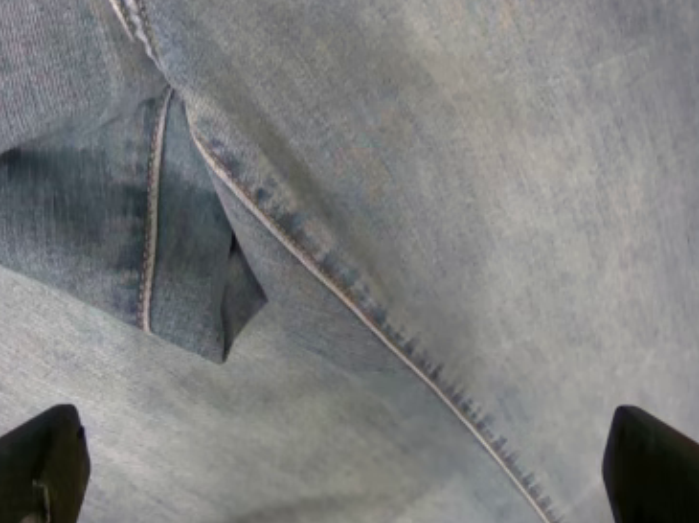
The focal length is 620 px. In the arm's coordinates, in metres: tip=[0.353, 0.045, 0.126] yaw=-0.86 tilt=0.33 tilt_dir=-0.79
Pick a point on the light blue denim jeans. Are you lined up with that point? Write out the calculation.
Light blue denim jeans: at (238, 156)
Where the gripper would land: (219, 156)
Gap right in the picture ≈ 0.006 m
Gap up in the picture ≈ 0.000 m
Picture right, in the arm's axes = (cos(yaw), sin(yaw)) = (cos(-0.86), sin(-0.86)) = (0.652, -0.758)
Picture up, in the arm's axes = (-sin(yaw), cos(yaw)) = (0.758, 0.652)
Move = gap right × picture right + gap up × picture up = 0.006 × (0.652, -0.758) + 0.000 × (0.758, 0.652) = (0.004, -0.005) m
Target = tip + move = (0.353, 0.045) + (0.004, -0.005) = (0.357, 0.040) m
Length of the move = √(0.004² + (-0.005)²) = 0.006 m
Lined up (within 0.02 m)? 0.006 < 0.02, so yes
